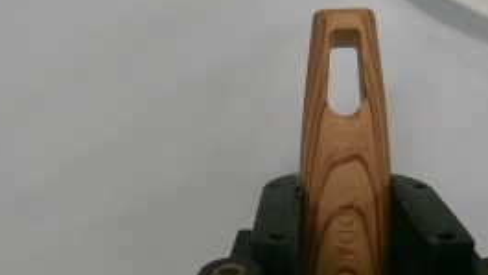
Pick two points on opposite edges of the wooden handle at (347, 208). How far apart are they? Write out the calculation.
Real size ≈ 2.0 cm
Edges: (304, 208), (389, 208)
Apparent size = 389 − 304 = 85 px
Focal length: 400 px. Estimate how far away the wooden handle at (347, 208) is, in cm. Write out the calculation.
Distance = focal length × real size / apparent size = 400 × 2.0 / 85 = 9.4 cm
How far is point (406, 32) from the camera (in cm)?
16.5
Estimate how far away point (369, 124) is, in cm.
9.7
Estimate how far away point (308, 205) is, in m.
0.10
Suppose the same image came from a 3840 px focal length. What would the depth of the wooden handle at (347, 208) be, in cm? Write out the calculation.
Distance = focal length × real size / apparent size = 3840 × 2.0 / 85 = 90.4 cm
